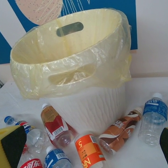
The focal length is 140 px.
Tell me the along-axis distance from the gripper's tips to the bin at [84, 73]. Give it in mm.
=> about 154 millimetres
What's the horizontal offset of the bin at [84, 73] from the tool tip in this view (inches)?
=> left 0.5 inches
